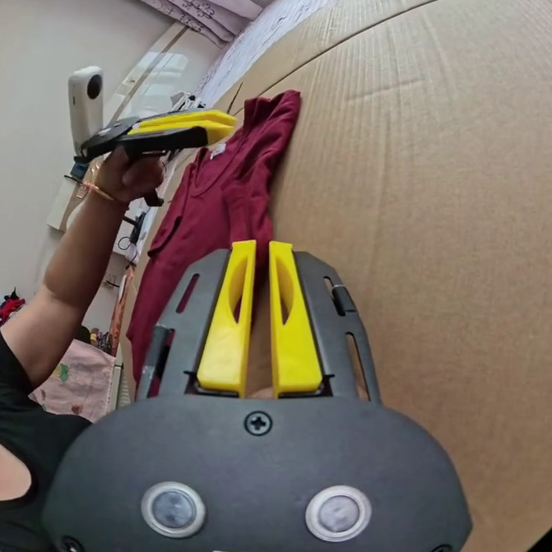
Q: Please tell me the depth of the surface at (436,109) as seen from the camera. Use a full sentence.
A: The distance from the camera to the surface at (436,109) is 19.7 cm.
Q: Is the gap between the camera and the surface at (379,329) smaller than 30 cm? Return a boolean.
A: True
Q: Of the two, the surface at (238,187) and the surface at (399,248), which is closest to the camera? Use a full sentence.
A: Depth-wise, of the surface at (238,187) and the surface at (399,248), the nearer is the surface at (399,248).
